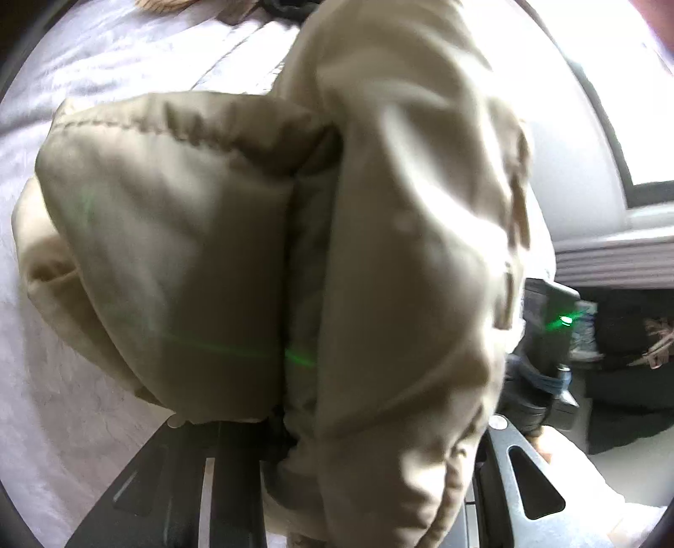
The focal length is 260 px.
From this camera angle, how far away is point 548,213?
2.663ft

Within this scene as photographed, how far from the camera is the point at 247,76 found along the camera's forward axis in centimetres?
30.5
